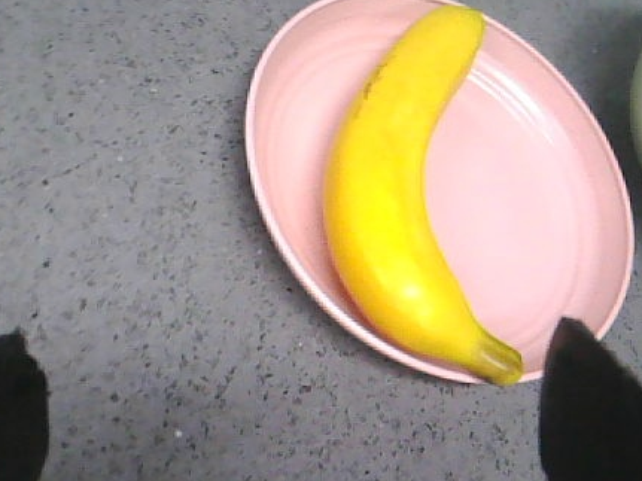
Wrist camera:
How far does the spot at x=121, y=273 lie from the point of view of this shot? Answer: ~27.5 cm
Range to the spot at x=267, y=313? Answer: ~29.2 cm
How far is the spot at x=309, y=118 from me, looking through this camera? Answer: ~33.4 cm
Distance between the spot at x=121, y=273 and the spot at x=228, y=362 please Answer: ~5.3 cm
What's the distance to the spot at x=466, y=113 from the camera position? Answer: ~37.2 cm
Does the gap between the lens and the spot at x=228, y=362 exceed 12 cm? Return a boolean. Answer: True
